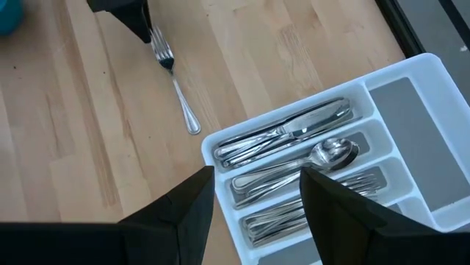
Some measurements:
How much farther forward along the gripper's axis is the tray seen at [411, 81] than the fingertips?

around 12.1 in

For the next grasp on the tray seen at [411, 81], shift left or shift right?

right

